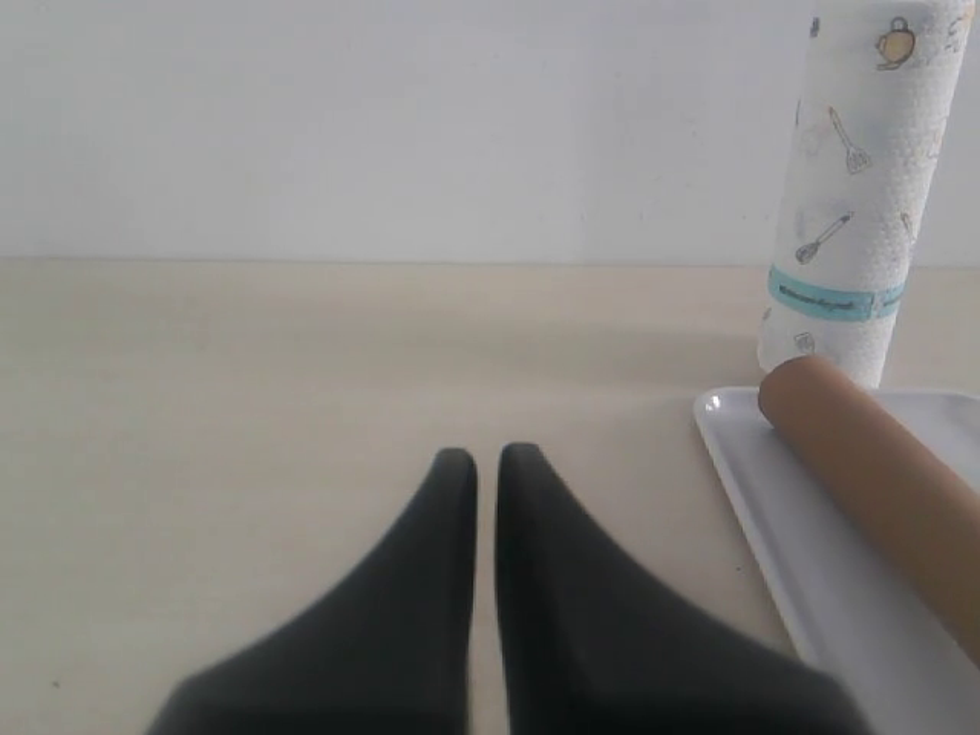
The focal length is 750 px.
<question>If you push the cardboard tube sideways from its left side, as seen from the camera, does it move away from the gripper or toward the gripper?</question>
<answer>away from the gripper</answer>
<question>Should an alarm that triggers when the cardboard tube is left of the gripper in the camera view stay silent?</question>
<answer>yes</answer>
